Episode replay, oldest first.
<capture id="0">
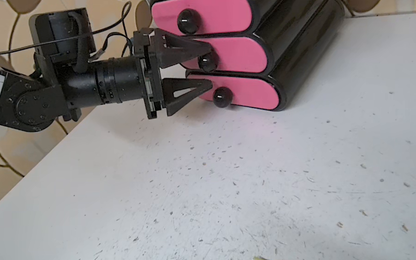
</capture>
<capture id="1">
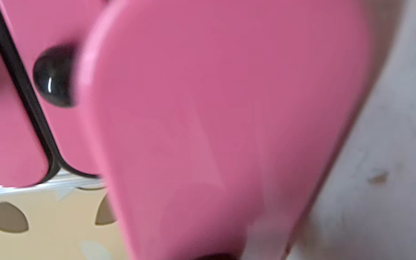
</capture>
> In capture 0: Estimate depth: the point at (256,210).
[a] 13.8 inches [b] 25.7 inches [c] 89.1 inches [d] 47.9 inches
[a]
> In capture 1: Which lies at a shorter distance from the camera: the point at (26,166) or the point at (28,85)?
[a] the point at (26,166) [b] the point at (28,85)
[b]
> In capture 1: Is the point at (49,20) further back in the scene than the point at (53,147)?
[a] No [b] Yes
[a]
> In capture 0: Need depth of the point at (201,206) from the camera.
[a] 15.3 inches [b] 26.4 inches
[a]
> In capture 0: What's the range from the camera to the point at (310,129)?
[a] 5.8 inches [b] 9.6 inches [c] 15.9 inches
[c]
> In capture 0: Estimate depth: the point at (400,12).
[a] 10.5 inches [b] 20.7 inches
[b]
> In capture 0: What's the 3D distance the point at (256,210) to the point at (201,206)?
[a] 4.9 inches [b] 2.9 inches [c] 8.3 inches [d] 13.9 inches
[b]
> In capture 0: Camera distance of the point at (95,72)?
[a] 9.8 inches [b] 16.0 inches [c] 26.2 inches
[b]
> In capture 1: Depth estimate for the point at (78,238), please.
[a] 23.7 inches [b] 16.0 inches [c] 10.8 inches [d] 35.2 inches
[a]
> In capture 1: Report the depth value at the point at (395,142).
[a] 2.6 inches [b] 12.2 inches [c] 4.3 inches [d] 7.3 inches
[a]
